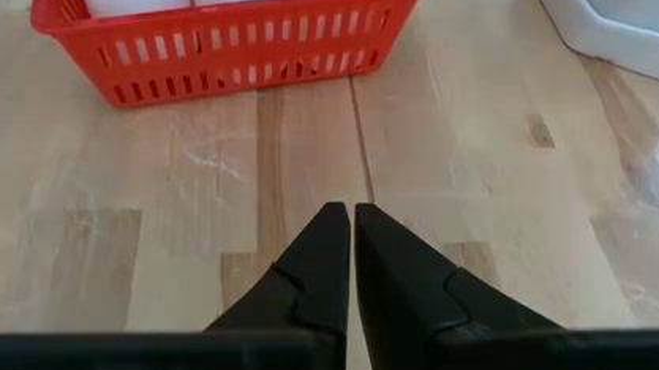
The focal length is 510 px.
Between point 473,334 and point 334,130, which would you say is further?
point 334,130

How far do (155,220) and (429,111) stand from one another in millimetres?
130

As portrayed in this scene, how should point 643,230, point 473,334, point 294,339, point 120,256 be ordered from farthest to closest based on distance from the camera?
1. point 643,230
2. point 120,256
3. point 473,334
4. point 294,339

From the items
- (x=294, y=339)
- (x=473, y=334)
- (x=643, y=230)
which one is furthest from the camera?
(x=643, y=230)

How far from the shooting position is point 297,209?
0.669ft

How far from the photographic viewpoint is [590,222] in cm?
21.1

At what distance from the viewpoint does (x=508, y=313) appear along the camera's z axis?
0.065 meters

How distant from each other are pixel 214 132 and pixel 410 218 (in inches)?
3.58

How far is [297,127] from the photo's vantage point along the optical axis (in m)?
0.227

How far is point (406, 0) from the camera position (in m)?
0.207

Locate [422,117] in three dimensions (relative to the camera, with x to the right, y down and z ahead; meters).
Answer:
(0.043, -0.031, 0.236)

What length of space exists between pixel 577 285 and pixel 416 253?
0.140 meters

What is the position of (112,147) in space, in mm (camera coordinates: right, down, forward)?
(-91, -16, 213)

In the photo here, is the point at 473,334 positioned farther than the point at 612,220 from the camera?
No

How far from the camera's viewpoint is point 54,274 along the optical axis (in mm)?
181

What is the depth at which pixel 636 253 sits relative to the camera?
0.673ft

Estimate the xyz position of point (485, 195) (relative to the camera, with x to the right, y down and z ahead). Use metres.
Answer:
(0.064, 0.004, 0.215)

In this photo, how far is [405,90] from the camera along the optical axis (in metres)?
0.245

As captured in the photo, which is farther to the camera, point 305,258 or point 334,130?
point 334,130

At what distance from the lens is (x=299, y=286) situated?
0.070m

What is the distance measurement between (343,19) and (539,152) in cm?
10.4

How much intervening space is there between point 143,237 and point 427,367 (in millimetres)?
150

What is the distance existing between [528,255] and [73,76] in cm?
21.3
